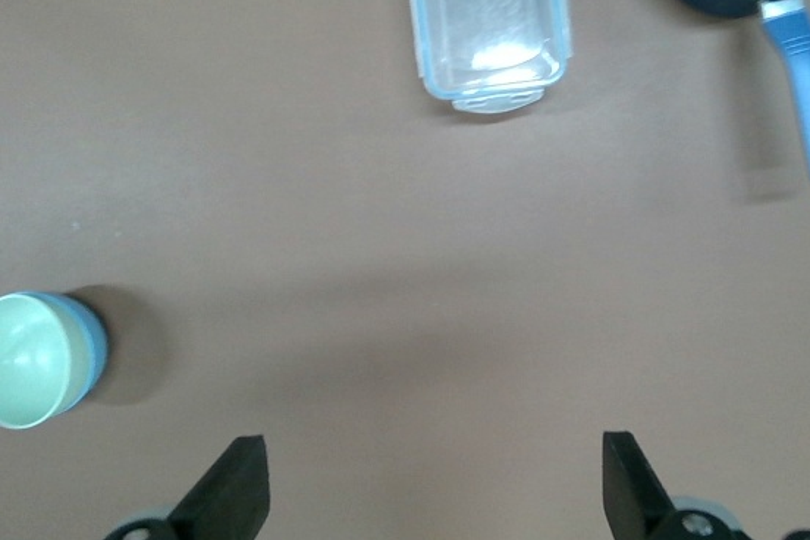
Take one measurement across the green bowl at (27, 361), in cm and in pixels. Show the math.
Real size ≈ 12.3 cm
Edges: (54, 294), (54, 416)
Apparent size = 416 − 294 = 122 px
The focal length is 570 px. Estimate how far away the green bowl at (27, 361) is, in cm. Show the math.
Distance from the camera = focal length × real size ÷ apparent size = 570 × 12.3 ÷ 122 = 57.5 cm
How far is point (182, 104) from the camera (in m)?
0.601
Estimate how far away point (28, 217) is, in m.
0.624
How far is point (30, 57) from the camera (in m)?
0.605
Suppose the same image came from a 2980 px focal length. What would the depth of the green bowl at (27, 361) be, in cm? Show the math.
Distance from the camera = focal length × real size ÷ apparent size = 2980 × 12.3 ÷ 122 = 300.4 cm
